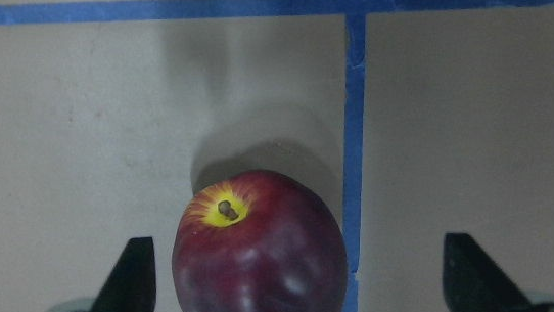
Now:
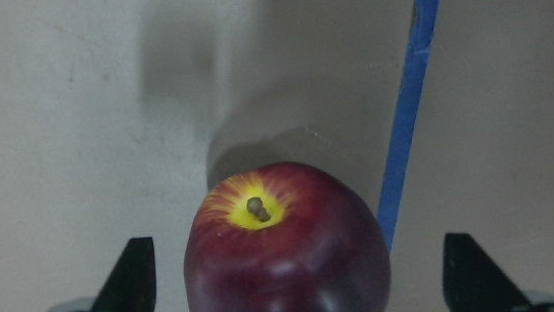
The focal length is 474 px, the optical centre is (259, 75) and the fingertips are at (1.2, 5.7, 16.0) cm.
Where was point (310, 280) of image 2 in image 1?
[270, 264]
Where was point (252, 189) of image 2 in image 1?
[224, 194]
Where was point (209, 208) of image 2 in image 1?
[188, 213]
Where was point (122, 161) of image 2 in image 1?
[119, 183]
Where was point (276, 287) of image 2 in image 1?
[242, 273]
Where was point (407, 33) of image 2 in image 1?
[343, 52]
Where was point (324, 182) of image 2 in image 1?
[280, 182]
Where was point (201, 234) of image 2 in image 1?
[183, 235]
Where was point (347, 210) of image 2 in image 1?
[299, 203]
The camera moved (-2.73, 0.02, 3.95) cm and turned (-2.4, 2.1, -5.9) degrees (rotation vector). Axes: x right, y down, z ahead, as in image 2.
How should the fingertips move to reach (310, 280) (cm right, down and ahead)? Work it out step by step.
Match in image 1: (270, 264)
Lens distortion: small
Corrected for the turn = (270, 264) rotated by (2.4, -2.1, 5.9) degrees = (234, 241)
Parallax in x = 234 − 310 = -76 px
Pixels from centre = 234 − 259 = -25 px
Depth = (focal length × move right − pixels from centre × move ahead) / parallax = (474 × (-2.73) − (-25) × 3.95) / (-76) = (-1294.02 − (-98.75)) / (-76) = -1195.27 / (-76) = 15.7 cm
Right of the camera = (x − centre x) × depth / focal length = (310 − 259) × 15.7 / 474 = 1.7 cm
Down from the camera = (y − centre y) × depth / focal length = (280 − 75) × 15.7 / 474 = 6.8 cm
From the fingertips = (right, down, depth) − fingertips = (1.7, 6.8, 15.7) − (1.2, 5.7, 16.0) = (0.5, 1.1, -0.3) cm
Between the fingers? maybe
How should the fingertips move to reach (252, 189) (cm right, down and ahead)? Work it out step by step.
Match in image 1: (224, 194)
Lens distortion: small
Corrected for the turn = (224, 194) rotated by (2.4, -2.1, 5.9) degrees = (196, 168)
Parallax in x = 196 − 252 = -56 px
Pixels from centre = 196 − 259 = -63 px
Depth = (focal length × move right − pixels from centre × move ahead) / parallax = (474 × (-2.73) − (-63) × 3.95) / (-56) = (-1294.02 − (-248.85)) / (-56) = -1045.17 / (-56) = 18.7 cm
Right of the camera = (x − centre x) × depth / focal length = (252 − 259) × 18.7 / 474 = -0.3 cm
Down from the camera = (y − centre y) × depth / focal length = (189 − 75) × 18.7 / 474 = 4.5 cm
From the fingertips = (right, down, depth) − fingertips = (-0.3, 4.5, 18.7) − (1.2, 5.7, 16.0) = (-1.5, -1.2, 2.7) cm
Between the fingers? no
